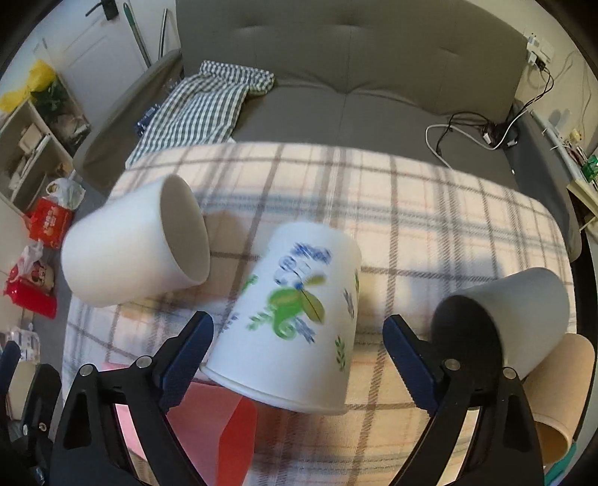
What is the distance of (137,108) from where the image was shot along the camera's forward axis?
476 millimetres

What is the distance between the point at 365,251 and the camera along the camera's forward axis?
15.5 cm

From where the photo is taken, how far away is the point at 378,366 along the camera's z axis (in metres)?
0.124

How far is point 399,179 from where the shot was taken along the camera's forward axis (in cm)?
18.0

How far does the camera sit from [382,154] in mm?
191

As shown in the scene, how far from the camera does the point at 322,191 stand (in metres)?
0.176

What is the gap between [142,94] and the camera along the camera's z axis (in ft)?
1.538

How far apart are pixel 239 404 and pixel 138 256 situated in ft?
0.282

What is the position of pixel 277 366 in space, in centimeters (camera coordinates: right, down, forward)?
(-0.7, 3.9, 7.0)

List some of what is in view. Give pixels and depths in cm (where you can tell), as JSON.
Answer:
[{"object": "tan cup", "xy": [561, 389]}, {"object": "plaid-covered table", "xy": [429, 209], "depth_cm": 16.7}]

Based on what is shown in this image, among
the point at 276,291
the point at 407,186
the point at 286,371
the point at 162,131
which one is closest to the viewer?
the point at 286,371

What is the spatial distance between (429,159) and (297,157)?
422 millimetres

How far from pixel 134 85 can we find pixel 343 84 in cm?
67.8

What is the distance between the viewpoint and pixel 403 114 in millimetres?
523

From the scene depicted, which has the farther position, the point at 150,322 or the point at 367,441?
the point at 150,322

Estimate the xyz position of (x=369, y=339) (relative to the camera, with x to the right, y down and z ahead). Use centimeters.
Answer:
(4.4, 5.5, 13.2)

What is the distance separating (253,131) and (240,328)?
0.525 meters

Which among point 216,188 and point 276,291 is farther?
point 216,188
